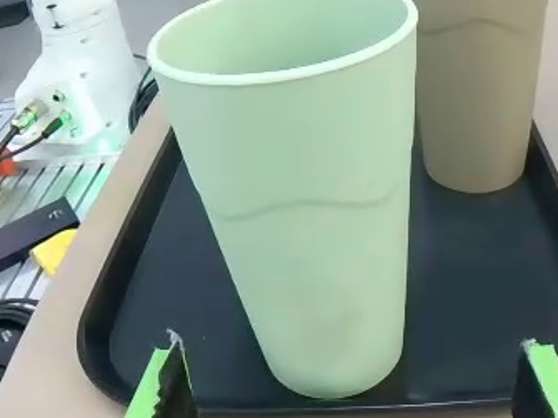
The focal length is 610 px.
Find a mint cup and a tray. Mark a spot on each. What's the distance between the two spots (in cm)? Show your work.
Mint cup: at (288, 80), depth ≈ 15.3 cm
Tray: at (502, 268), depth ≈ 30.8 cm
Gap in the image plane ≈ 11.9 cm
Depth gap = 30.8 - 15.3 = 15.5 cm
Distance = sqrt(gap in the image plane^2 + depth gap^2) = sqrt(11.9^2 + 15.5^2) = 19.5 cm
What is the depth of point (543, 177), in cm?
34.9
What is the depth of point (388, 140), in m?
0.182
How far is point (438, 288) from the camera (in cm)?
30.1
